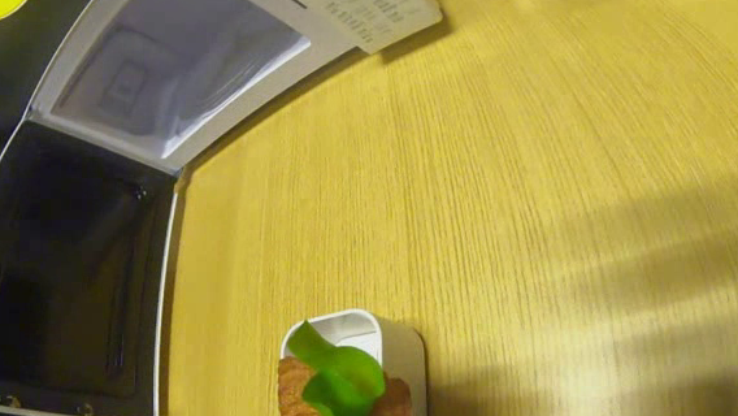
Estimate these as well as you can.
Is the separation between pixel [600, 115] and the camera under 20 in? Yes.
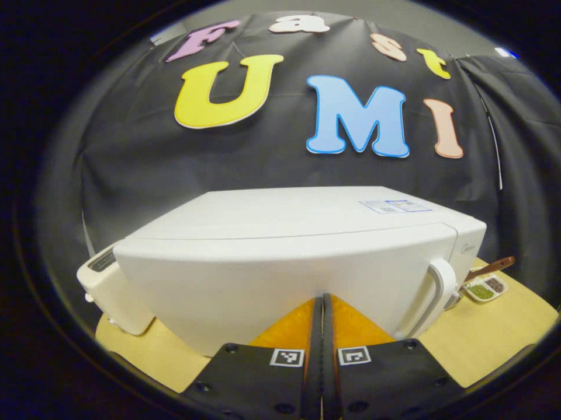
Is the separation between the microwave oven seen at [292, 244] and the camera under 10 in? Yes.
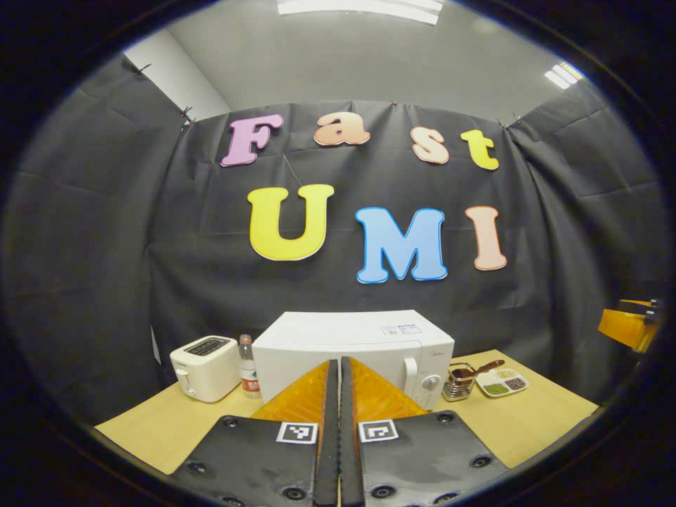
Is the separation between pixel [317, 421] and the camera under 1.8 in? No.
